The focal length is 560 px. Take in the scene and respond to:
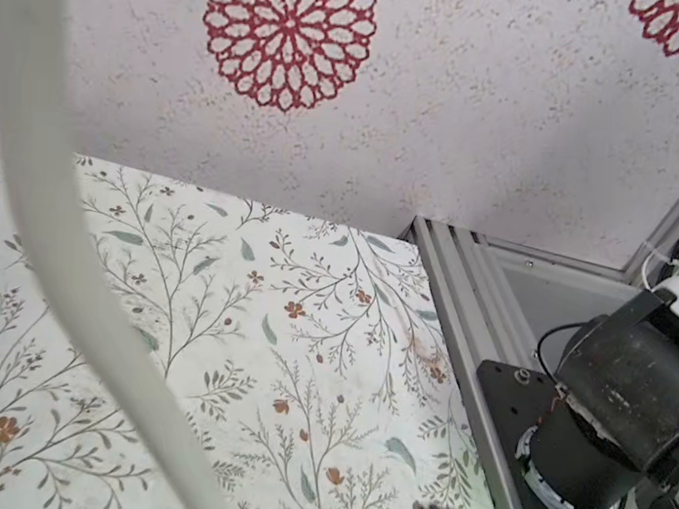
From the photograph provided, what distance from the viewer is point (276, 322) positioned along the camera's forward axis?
0.461 m

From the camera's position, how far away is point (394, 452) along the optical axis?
0.408 meters

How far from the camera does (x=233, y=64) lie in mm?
562

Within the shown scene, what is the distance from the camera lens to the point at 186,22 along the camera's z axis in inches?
21.16

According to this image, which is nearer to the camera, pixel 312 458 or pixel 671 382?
pixel 671 382

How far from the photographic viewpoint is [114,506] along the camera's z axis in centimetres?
30.5

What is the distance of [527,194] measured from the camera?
0.660 metres

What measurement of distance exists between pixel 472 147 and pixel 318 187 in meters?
0.174

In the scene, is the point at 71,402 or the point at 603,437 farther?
the point at 603,437

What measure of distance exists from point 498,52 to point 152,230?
14.77 inches

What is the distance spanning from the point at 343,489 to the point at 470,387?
0.159 metres

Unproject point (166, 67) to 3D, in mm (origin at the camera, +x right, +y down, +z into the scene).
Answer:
(-182, -183, 559)

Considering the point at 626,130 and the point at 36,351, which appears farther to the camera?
the point at 626,130

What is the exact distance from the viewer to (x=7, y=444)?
1.011ft

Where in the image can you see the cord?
[43, 96]

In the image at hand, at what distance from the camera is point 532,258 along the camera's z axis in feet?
2.282

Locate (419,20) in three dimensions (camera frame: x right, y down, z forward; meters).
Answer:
(0.075, -0.216, 0.548)

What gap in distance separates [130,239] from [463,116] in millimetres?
361
